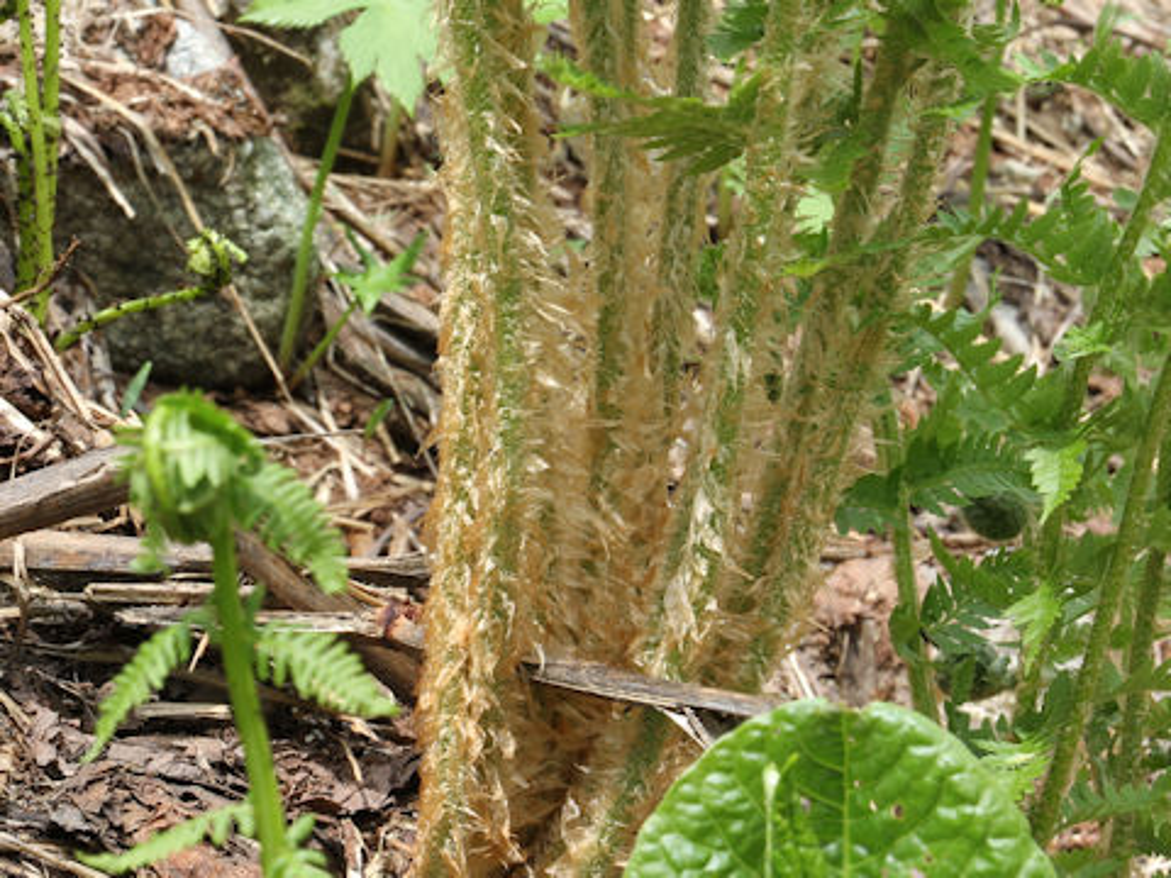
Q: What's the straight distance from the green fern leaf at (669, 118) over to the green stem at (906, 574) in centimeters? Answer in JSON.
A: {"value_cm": 20.9}
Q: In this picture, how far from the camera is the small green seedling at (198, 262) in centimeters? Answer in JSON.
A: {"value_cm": 74.3}
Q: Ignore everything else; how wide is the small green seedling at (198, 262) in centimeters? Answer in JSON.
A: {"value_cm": 2.1}
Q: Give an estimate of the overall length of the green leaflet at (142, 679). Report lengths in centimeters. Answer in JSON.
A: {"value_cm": 4.1}
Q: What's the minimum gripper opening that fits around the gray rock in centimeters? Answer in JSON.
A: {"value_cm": 10.8}
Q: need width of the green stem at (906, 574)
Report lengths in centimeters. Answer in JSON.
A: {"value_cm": 0.6}
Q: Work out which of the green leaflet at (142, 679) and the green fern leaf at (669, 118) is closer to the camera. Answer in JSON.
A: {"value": "green leaflet"}
